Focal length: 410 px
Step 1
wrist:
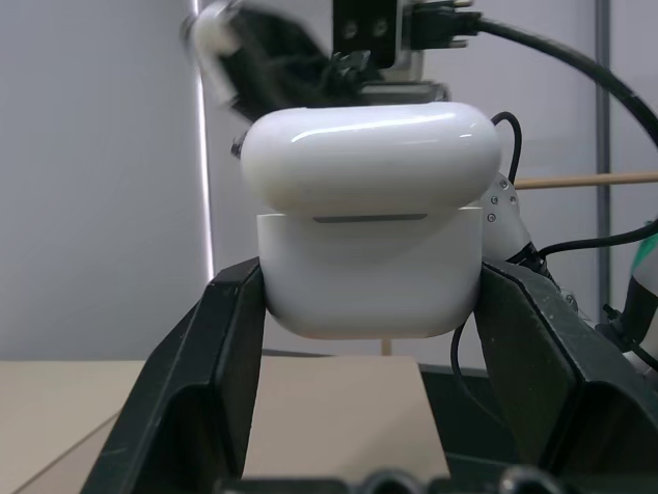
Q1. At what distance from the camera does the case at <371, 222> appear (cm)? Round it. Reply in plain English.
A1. 9 centimetres or so.

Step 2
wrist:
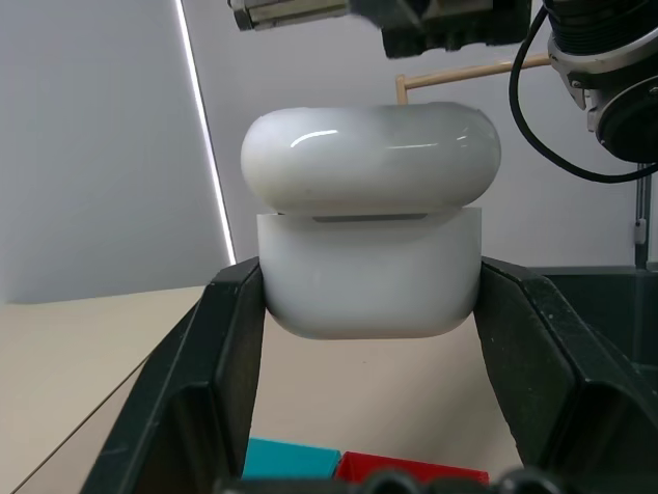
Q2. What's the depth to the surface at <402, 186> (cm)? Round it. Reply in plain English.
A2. Close to 7 centimetres.

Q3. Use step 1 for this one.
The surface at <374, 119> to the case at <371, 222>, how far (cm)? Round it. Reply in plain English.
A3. Just about 2 centimetres.

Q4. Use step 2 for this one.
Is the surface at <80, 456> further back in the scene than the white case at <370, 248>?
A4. yes

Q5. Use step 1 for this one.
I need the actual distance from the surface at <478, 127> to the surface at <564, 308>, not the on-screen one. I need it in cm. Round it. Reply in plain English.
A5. About 4 centimetres apart.

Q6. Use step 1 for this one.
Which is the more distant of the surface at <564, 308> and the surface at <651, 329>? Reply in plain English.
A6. Looks like the surface at <651, 329>.

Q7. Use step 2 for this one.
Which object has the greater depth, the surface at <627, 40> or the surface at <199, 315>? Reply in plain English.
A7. The surface at <627, 40>, I'd say.

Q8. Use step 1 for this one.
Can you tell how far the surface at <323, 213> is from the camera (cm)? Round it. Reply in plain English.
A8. 8 centimetres.

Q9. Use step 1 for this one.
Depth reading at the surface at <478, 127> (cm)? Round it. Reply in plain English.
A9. I'd estimate 7 centimetres.

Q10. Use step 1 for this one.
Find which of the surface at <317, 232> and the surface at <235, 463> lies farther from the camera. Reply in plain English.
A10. I think the surface at <317, 232>.

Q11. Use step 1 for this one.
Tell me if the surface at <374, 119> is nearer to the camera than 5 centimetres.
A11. no

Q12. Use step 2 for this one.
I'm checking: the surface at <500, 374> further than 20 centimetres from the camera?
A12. no

